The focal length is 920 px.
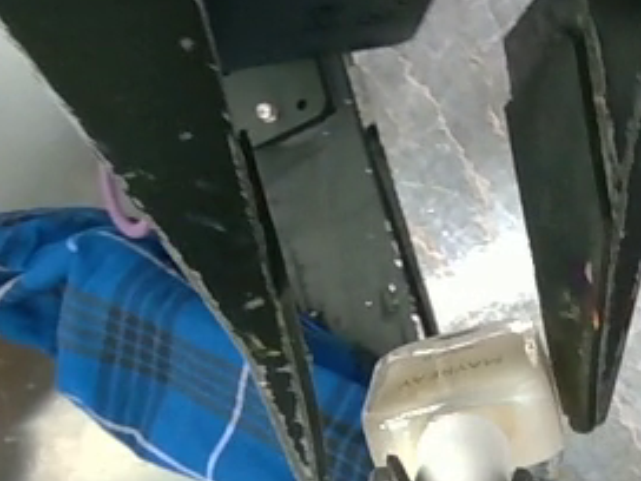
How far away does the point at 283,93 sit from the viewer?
1.772ft

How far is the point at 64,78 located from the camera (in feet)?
0.35

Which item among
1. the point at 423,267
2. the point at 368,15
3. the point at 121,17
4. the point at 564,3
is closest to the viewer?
the point at 121,17

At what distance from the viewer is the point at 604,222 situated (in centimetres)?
14.0

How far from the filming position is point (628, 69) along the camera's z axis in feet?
0.41

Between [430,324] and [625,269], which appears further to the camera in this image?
[430,324]

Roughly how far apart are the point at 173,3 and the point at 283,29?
0.223 feet

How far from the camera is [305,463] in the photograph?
0.542 feet

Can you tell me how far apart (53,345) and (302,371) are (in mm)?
451

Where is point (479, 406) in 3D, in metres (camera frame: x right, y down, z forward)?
(0.028, 0.029, 0.159)

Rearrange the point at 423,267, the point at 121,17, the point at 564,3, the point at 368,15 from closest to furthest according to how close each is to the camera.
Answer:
the point at 121,17
the point at 564,3
the point at 368,15
the point at 423,267

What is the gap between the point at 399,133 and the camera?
1.686 ft

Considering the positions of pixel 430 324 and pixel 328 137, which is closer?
pixel 430 324

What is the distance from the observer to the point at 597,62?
13.4 centimetres

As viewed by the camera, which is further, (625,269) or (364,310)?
(364,310)

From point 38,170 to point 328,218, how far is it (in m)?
0.22

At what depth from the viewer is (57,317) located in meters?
0.56

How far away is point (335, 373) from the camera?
1.525 feet

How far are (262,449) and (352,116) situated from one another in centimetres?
18.8

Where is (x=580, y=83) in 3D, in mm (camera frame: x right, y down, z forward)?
(39, -24, 138)

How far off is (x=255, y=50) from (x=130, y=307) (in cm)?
34.3

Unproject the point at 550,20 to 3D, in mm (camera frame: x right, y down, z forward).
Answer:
(38, -36, 152)
